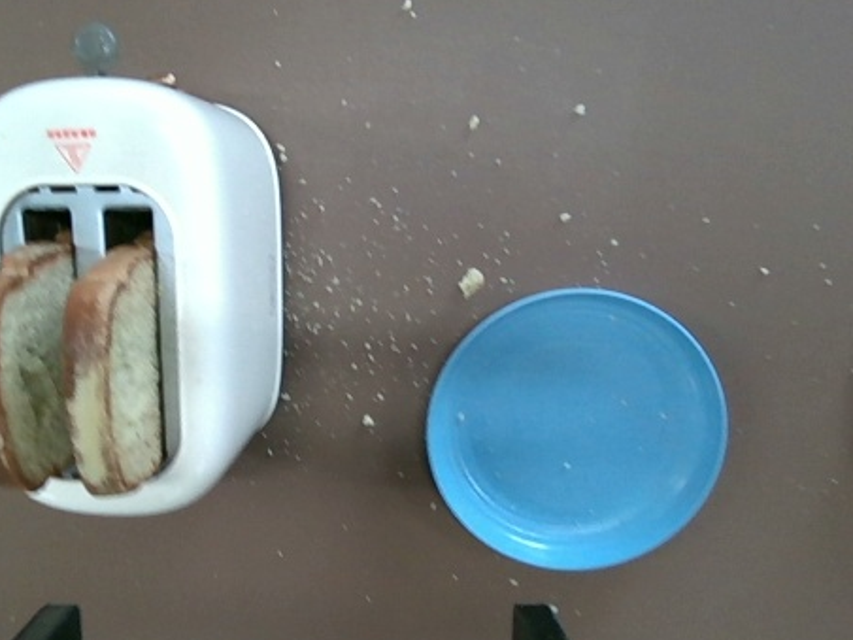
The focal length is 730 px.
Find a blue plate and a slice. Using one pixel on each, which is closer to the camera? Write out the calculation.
Blue plate: at (576, 412), depth ≈ 50.7 cm
Slice: at (10, 336), depth ≈ 30.6 cm
Depths: 30.6 < 50.7
Answer: slice
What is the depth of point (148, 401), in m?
0.353
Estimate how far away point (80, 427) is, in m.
0.296
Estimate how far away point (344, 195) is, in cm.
49.7
